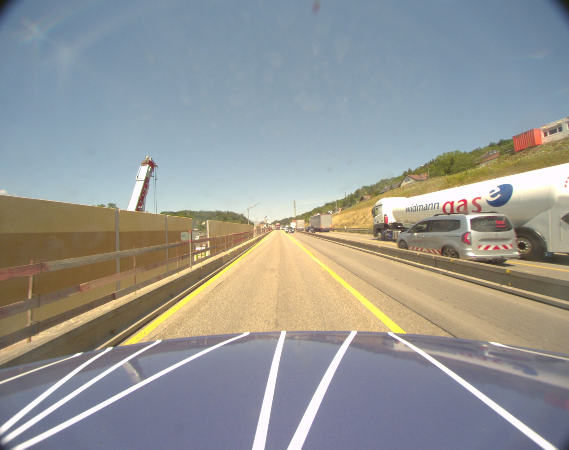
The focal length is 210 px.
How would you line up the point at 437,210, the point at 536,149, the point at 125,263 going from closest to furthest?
the point at 125,263 → the point at 437,210 → the point at 536,149

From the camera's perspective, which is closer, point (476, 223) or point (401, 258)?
point (476, 223)

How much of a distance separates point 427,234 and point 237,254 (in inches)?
344

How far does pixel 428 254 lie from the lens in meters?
8.39

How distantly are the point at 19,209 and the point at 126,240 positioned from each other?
5017 millimetres

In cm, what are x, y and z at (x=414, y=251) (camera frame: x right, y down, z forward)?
(573, 116, 919)

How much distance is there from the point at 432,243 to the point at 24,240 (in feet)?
48.6

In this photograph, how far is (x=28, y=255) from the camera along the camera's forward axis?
7298 millimetres

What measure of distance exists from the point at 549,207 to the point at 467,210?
9.85 feet

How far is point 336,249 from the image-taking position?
14.0 metres

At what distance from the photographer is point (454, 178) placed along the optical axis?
101 ft

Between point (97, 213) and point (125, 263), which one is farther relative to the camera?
point (97, 213)

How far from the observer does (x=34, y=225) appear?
755 centimetres

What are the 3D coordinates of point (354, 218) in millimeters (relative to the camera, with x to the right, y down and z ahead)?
(18495, -1597, 54972)

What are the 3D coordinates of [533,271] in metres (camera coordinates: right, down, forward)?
(7.60, 1.43, 6.33)

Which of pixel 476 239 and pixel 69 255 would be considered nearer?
pixel 476 239

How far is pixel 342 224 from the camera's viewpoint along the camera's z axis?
56783mm

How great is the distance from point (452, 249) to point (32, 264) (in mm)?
14819

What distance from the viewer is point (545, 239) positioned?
22.9ft

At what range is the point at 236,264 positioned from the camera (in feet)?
31.3

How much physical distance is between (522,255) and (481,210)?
4205mm

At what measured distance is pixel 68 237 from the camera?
8.73 m

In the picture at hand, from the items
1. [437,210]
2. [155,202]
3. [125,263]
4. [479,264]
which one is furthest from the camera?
[155,202]
